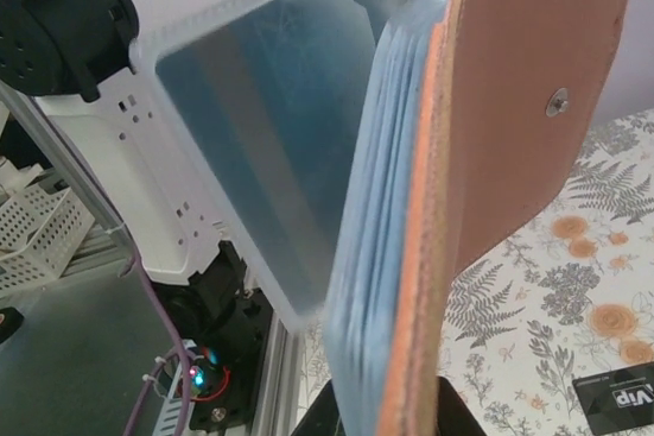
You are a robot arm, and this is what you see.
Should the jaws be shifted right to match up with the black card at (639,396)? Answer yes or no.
Yes
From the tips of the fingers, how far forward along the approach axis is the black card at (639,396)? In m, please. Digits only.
0.244
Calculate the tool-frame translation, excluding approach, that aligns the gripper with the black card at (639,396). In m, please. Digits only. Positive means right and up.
[0.198, -0.230]
